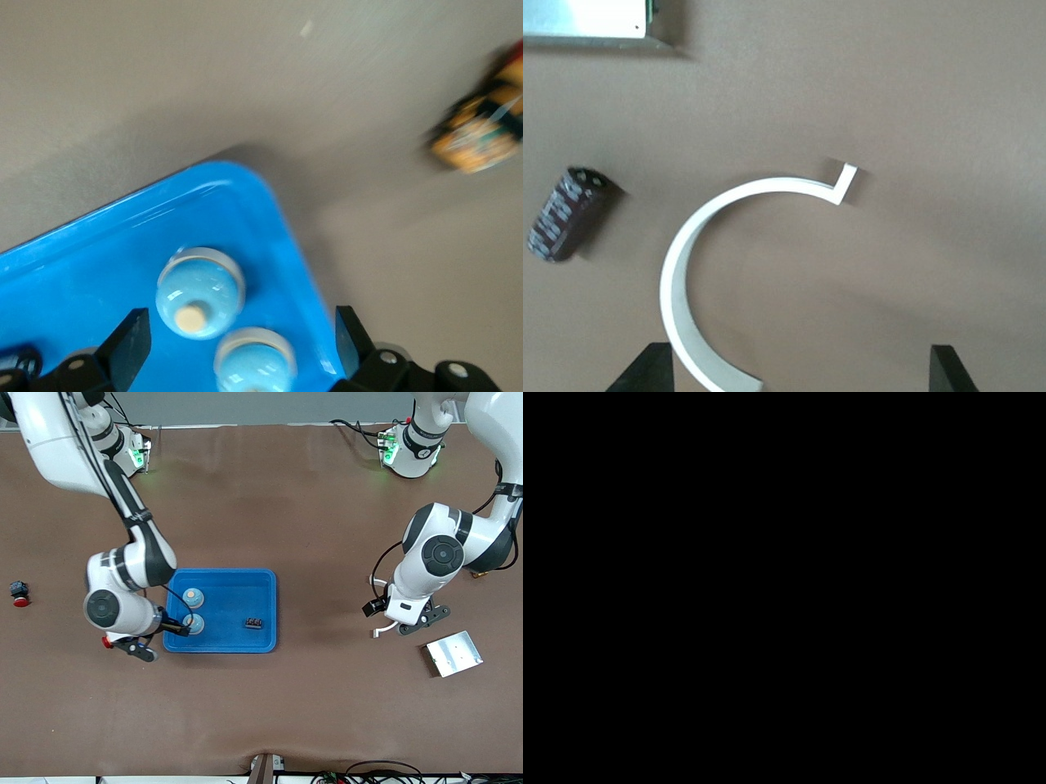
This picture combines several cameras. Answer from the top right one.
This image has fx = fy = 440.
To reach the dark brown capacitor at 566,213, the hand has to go left.
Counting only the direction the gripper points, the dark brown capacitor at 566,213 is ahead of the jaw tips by 119 mm.
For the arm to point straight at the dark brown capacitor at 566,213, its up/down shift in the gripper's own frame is 45 mm up.
